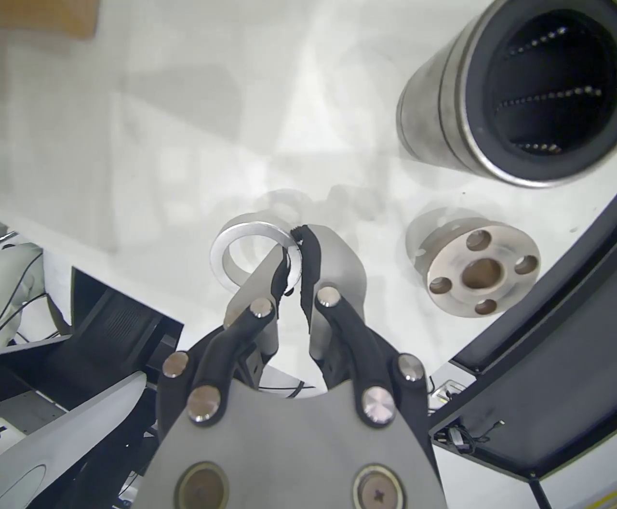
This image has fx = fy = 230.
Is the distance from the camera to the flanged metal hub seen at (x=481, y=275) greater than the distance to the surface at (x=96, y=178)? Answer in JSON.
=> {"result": false}
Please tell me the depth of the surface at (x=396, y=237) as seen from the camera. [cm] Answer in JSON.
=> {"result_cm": 13.9}
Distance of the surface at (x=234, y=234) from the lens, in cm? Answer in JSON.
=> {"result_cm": 12.0}
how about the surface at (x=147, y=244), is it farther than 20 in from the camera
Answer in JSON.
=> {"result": false}
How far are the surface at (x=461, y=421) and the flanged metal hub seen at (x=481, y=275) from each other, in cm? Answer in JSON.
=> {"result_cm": 52.9}
